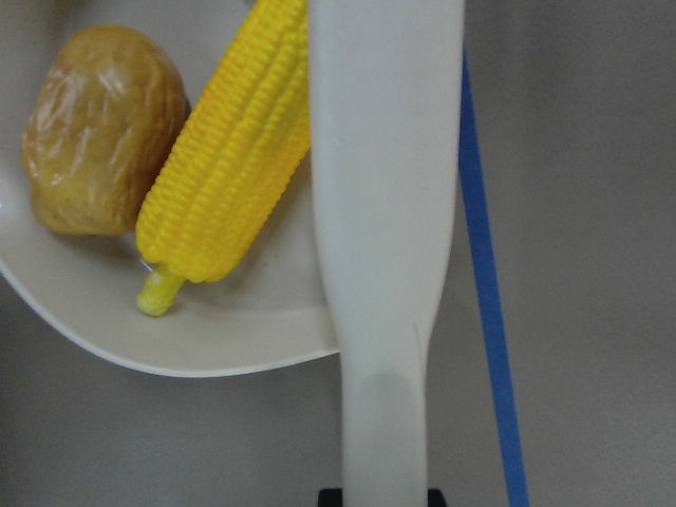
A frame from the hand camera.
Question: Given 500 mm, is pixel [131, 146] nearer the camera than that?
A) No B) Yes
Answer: B

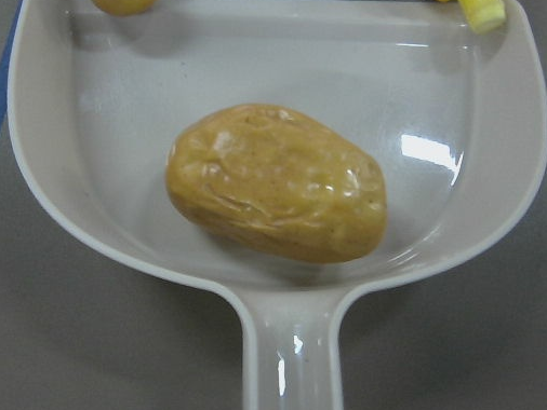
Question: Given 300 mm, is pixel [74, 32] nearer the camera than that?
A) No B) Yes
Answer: B

